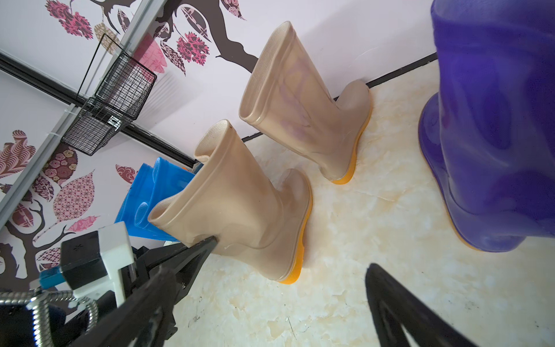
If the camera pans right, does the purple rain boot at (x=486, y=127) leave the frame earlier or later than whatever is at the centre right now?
Later
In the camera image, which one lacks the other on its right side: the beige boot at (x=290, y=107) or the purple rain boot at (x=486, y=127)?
The purple rain boot
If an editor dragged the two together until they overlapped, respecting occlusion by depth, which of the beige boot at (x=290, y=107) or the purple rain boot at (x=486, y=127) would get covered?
The beige boot
